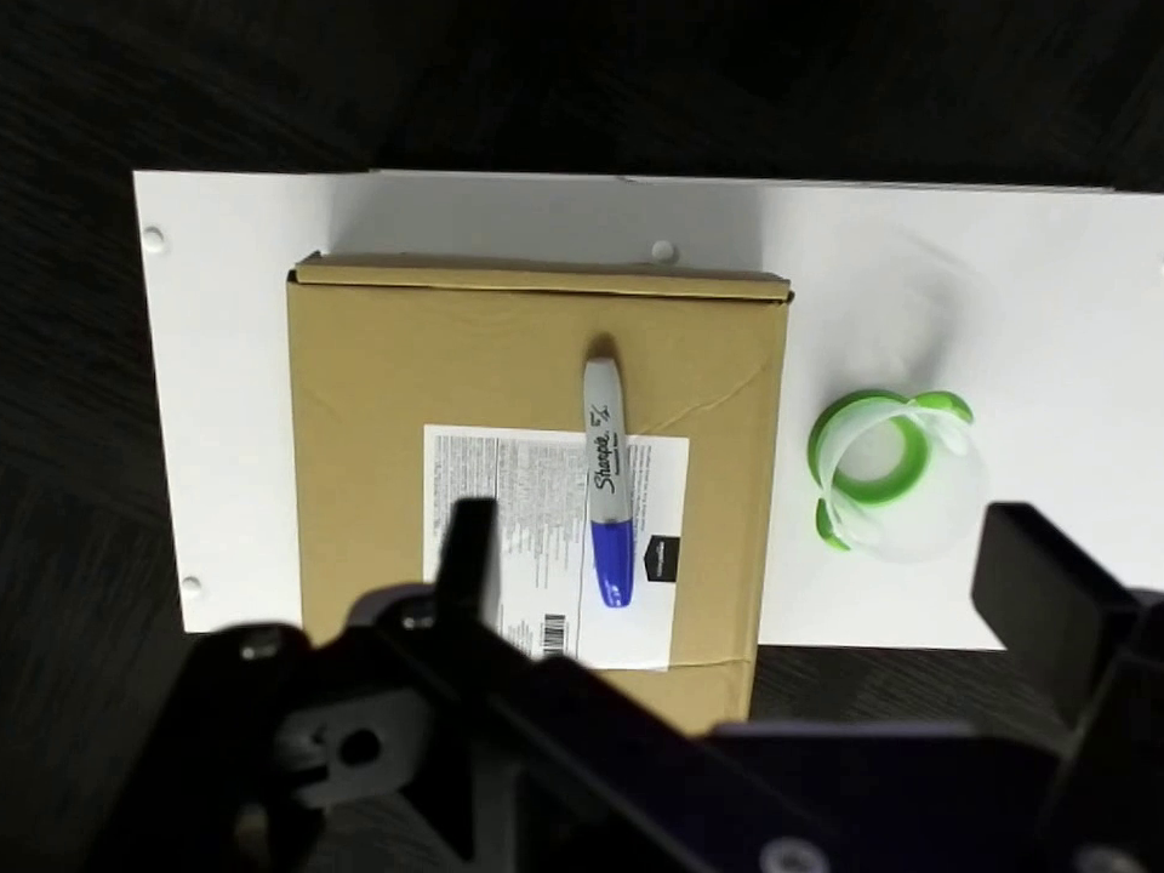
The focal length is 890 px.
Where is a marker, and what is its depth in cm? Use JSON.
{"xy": [609, 501], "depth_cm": 45.8}
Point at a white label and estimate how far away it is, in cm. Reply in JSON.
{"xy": [512, 464], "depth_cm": 46.7}
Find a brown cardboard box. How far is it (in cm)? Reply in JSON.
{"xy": [431, 341], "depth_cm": 44.8}
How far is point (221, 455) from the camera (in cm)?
55.4
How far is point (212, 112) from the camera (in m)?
1.07
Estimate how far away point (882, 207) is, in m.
0.51
